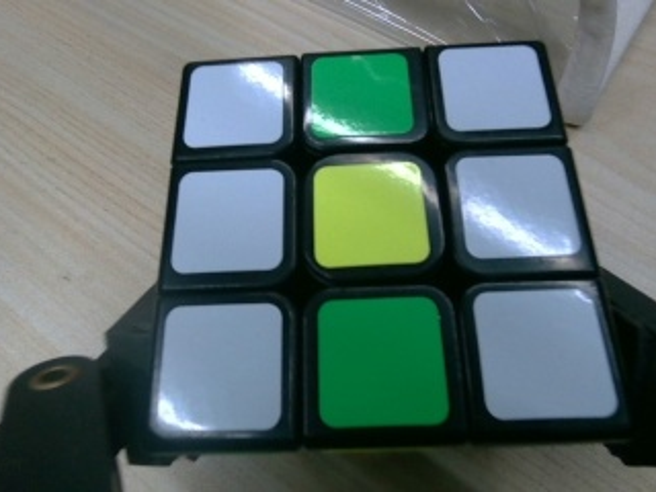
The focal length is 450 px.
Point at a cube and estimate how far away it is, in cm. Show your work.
Location: (521, 230)
Edge pixels: (454, 218), (583, 211)
Size in pixels = sqrt((583 - 454)**2 + (218 - 211)**2) = 129 px
Actual size ~ 1.5 cm
Distance from the camera = focal length * actual size / size in pixels = 450 * 1.5 / 129 = 5.2 cm
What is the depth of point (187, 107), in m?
0.06
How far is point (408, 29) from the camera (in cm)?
14.2
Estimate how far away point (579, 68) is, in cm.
11.8
